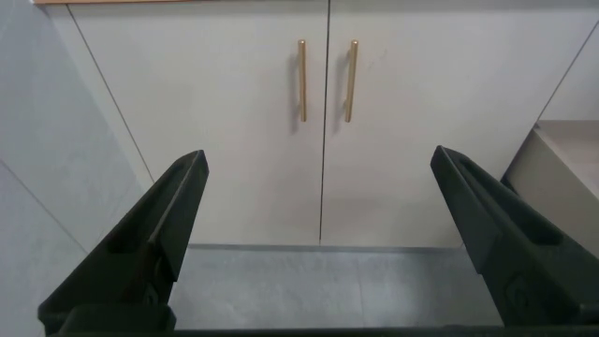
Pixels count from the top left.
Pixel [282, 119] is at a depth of five hundred seventy-three millimetres.
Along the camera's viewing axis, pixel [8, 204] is four hundred nine millimetres out.
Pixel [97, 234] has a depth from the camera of five hundred seventy-six millimetres.
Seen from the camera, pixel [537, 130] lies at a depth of five hundred sixty-seven millimetres.
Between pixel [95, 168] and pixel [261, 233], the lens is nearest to pixel [95, 168].
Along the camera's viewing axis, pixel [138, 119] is five hundred eighty-four millimetres out.
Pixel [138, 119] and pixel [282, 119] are two hundred eighty-two millimetres apart.
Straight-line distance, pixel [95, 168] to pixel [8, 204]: one hundred sixty-seven millimetres.
